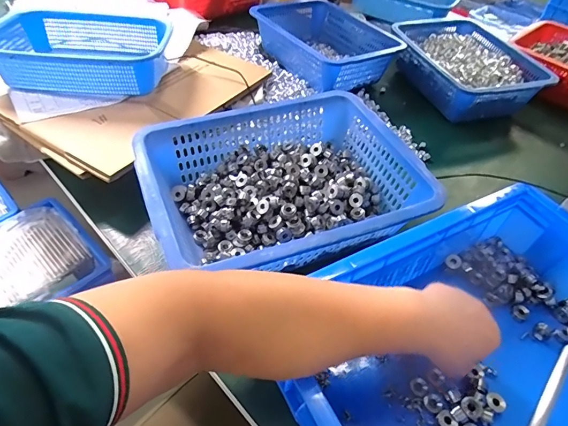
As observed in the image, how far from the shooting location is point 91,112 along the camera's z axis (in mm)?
628

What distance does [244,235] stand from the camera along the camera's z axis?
20.53 inches

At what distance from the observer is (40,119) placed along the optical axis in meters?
0.608

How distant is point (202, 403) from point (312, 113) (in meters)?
0.494

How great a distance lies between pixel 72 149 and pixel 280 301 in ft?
1.610

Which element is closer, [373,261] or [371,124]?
[373,261]

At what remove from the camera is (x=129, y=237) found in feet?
1.814

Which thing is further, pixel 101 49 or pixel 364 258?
pixel 101 49

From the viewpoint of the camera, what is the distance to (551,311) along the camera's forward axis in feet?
1.611

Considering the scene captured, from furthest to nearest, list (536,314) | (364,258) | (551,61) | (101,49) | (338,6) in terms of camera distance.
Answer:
(338,6) → (551,61) → (101,49) → (536,314) → (364,258)

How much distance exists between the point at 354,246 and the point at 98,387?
300 mm

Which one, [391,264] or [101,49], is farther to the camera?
[101,49]

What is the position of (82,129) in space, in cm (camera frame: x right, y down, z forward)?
(-32.4, -13.4, 60.8)

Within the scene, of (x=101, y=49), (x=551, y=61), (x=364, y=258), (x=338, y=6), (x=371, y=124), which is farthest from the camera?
(x=338, y=6)

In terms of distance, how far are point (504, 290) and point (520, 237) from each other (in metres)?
0.093

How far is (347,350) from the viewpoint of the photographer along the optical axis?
1.007 ft

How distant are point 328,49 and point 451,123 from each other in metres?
0.352

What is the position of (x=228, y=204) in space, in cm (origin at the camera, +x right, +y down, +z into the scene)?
(-7.7, -1.2, 53.0)

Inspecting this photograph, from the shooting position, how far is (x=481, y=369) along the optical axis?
42.6 centimetres

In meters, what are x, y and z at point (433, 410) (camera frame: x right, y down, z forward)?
(0.158, 0.207, 0.397)

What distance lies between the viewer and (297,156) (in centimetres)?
57.6

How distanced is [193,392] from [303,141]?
0.443m

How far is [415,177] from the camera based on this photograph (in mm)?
526
